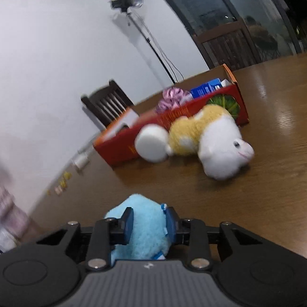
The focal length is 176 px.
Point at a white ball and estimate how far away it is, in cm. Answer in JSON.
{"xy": [151, 146], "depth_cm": 28.8}
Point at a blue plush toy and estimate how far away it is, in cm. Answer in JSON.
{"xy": [142, 208], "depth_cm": 14.5}
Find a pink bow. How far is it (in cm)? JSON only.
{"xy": [172, 97], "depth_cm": 41.6}
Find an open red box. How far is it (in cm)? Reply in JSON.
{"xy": [125, 146], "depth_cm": 35.3}
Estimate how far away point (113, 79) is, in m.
1.16
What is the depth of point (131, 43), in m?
1.59
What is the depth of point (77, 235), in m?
0.08
